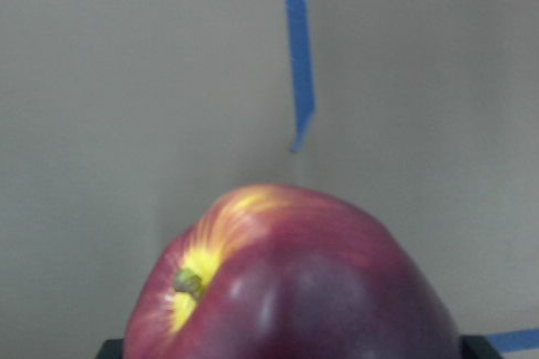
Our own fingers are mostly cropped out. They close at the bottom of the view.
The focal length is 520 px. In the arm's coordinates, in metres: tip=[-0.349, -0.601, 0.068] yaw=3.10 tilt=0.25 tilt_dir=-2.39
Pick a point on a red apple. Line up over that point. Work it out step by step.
Red apple: at (285, 313)
Going straight down, the gripper lands at: (290, 348)
Error right in the picture ≈ -0.011 m
Error up in the picture ≈ 0.020 m
Picture right, in the arm's axes = (cos(yaw), sin(yaw)) = (cos(3.10), sin(3.10)) = (-0.999, 0.042)
Picture up, in the arm's axes = (-sin(yaw), cos(yaw)) = (-0.042, -0.999)
Move = error right × picture right + error up × picture up = -0.011 × (-0.999, 0.042) + 0.020 × (-0.042, -0.999) = (0.010, -0.020) m
New position = tip + move = (-0.349, -0.601) + (0.010, -0.020) = (-0.339, -0.621) m
Length of the move = √(0.010² + (-0.020)²) = 0.022 m
Already lined up (within 0.02 m)? 0.022 ≥ 0.02, so no
